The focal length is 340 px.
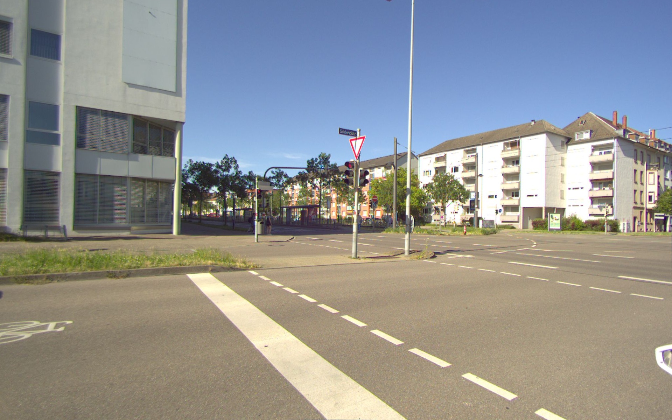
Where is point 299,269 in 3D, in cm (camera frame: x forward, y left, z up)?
(846, 97, -135)

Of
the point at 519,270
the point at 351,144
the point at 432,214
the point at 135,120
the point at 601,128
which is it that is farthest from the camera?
the point at 432,214

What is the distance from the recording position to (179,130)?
21483 millimetres

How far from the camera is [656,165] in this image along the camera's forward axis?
6352 centimetres

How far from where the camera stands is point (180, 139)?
2153 centimetres

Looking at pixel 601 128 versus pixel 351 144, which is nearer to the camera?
pixel 351 144

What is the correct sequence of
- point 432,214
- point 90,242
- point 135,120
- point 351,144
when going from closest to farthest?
point 351,144 < point 90,242 < point 135,120 < point 432,214

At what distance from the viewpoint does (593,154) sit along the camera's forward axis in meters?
54.0

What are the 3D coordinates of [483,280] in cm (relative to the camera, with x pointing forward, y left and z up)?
(781, -329, -149)

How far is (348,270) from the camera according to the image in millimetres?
8717

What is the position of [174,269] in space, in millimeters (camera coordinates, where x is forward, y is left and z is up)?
(7724, 3687, -1225)

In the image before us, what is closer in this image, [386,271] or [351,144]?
[386,271]

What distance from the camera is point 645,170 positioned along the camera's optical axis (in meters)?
59.8

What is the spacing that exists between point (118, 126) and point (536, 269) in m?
21.8

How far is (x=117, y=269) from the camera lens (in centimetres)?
714

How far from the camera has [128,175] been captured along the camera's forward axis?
20.2 m

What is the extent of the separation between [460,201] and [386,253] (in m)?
58.3

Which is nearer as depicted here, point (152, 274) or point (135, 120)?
point (152, 274)

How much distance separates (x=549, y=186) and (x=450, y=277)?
57.3 m

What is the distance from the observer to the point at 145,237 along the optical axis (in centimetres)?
1701

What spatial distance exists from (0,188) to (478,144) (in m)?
64.3

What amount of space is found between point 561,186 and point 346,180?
59.3 m

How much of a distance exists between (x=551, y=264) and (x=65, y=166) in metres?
22.8
